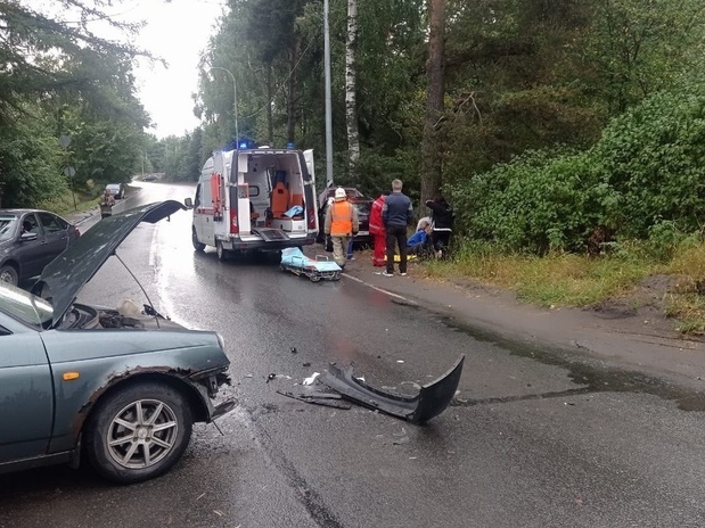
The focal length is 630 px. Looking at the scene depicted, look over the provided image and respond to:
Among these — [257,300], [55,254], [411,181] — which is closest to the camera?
[257,300]

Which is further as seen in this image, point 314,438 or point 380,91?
point 380,91

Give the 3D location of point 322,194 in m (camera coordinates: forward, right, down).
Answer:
(19.24, -0.90, -2.14)

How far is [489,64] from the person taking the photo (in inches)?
589

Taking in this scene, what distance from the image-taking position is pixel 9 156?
91.9ft

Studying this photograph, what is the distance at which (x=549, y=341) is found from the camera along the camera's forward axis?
306 inches

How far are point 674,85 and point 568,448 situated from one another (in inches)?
395

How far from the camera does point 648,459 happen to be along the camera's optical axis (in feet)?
14.1

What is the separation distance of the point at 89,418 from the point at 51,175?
1324 inches

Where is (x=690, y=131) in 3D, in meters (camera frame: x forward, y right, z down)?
(9.64, 5.22, -2.05)

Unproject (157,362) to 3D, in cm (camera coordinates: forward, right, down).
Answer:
(396, -122, 61)

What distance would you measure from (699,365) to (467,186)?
7.89 m

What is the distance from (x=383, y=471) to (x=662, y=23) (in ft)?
45.6

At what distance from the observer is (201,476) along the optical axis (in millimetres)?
4030

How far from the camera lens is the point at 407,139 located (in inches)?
965

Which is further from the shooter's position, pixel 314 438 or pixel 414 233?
pixel 414 233

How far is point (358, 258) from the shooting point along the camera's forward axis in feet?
52.0

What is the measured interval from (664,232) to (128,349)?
8.57 meters

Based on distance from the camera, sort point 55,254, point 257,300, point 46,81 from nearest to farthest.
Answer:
point 257,300 → point 55,254 → point 46,81

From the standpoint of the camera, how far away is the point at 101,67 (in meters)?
19.0

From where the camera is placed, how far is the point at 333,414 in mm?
5095

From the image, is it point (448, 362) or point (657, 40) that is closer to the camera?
point (448, 362)

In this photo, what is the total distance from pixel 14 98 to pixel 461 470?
61.3 feet
